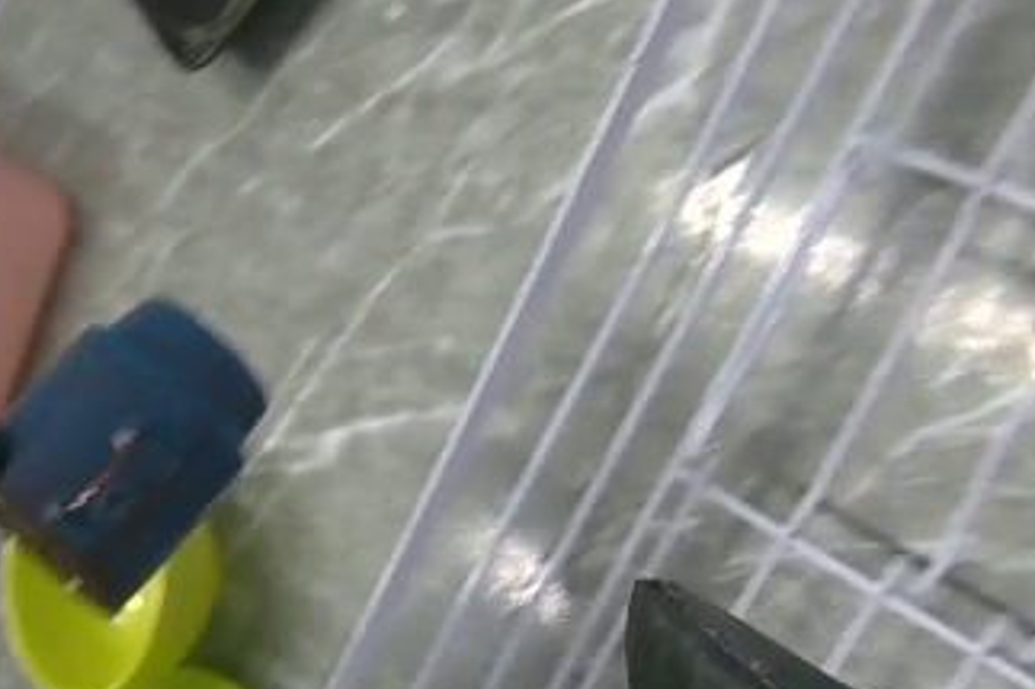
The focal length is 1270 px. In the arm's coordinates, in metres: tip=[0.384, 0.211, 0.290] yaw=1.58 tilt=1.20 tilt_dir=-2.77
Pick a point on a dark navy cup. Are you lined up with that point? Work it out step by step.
Dark navy cup: at (126, 437)
Where the gripper would land if it went straight down: (994, 642)
Offset right in the picture ≈ -0.168 m
Offset up in the picture ≈ 0.056 m
Picture right, in the arm's axes = (cos(yaw), sin(yaw)) = (cos(1.58), sin(1.58)) = (-0.009, 1.000)
Picture up, in the arm's axes = (-sin(yaw), cos(yaw)) = (-1.000, -0.009)
Move = offset right · picture right + offset up · picture up = -0.168 · (-0.009, 1.000) + 0.056 · (-1.000, -0.009) = (-0.054, -0.169) m
New position = tip + move = (0.384, 0.211) + (-0.054, -0.169) = (0.330, 0.042) m
Distance to move = √((-0.054)² + (-0.169)²) = 0.177 m
Lined up (within 0.02 m)? 0.177 ≥ 0.02, so no
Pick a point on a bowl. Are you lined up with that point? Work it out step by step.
Bowl: at (81, 652)
Where the gripper would land if it went straight down: (994, 642)
Offset right in the picture ≈ -0.363 m
Offset up in the picture ≈ 0.001 m
Picture right, in the arm's axes = (cos(yaw), sin(yaw)) = (cos(1.58), sin(1.58)) = (-0.009, 1.000)
Picture up, in the arm's axes = (-sin(yaw), cos(yaw)) = (-1.000, -0.009)
Move = offset right · picture right + offset up · picture up = -0.363 · (-0.009, 1.000) + 0.001 · (-1.000, -0.009) = (0.002, -0.363) m
New position = tip + move = (0.384, 0.211) + (0.002, -0.363) = (0.386, -0.152) m
Distance to move = √(0.002² + (-0.363)²) = 0.363 m
Lined up (within 0.02 m)? 0.363 ≥ 0.02, so no
